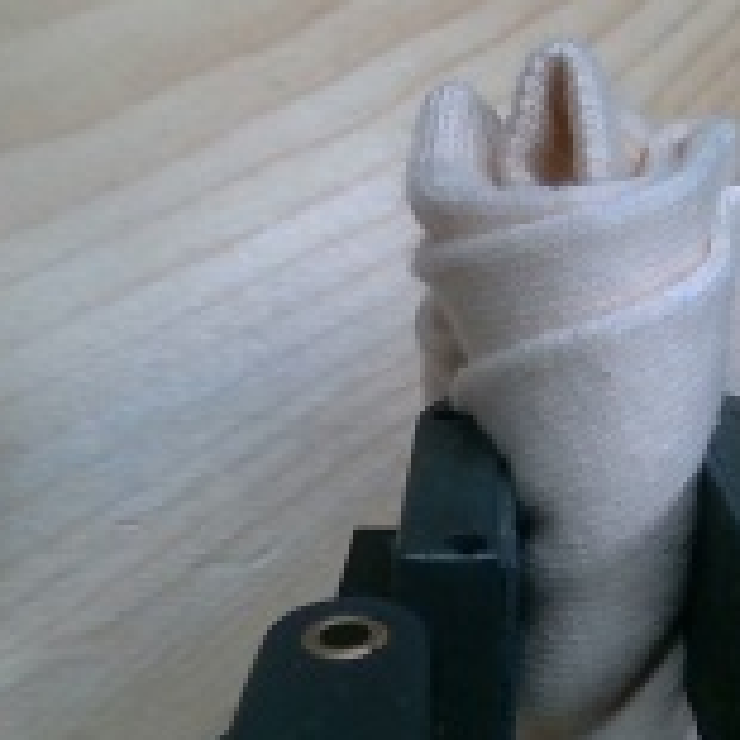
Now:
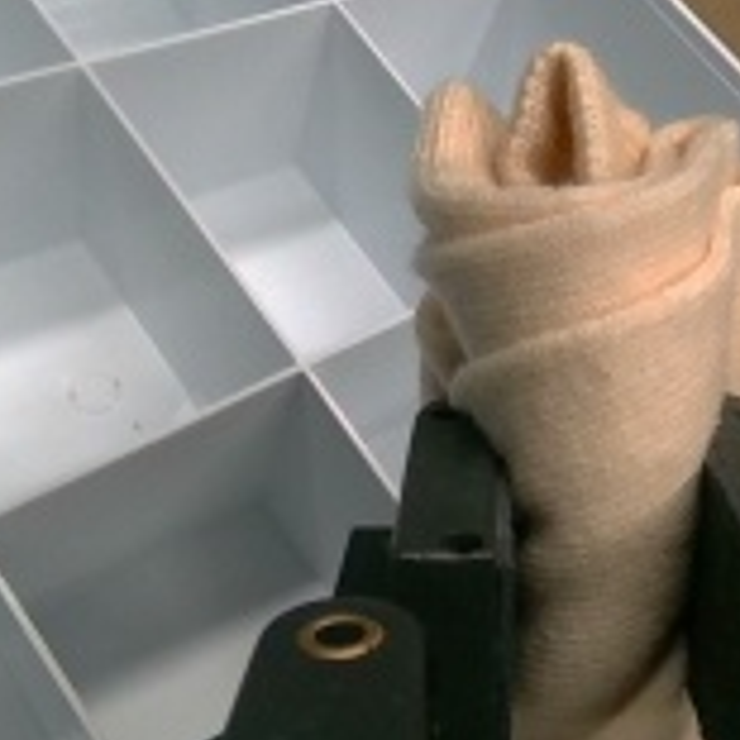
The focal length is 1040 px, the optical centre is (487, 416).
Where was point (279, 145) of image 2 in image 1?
out of view
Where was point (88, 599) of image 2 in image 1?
out of view
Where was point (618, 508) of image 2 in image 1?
moved
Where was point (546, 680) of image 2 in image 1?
moved
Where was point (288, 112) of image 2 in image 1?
out of view
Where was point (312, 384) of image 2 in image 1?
out of view
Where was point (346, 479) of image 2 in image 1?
out of view
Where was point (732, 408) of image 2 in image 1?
on the gripper
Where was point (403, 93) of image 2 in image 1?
out of view
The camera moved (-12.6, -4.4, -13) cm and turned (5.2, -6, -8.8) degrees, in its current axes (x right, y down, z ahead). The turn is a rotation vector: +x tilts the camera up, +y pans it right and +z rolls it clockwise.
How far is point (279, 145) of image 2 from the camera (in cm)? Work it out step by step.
Same point in image 1: out of view, so can't triangulate
Depth ≈ 26.7 cm
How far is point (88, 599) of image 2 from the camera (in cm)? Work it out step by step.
Same point in image 1: out of view, so can't triangulate
Depth ≈ 20.6 cm
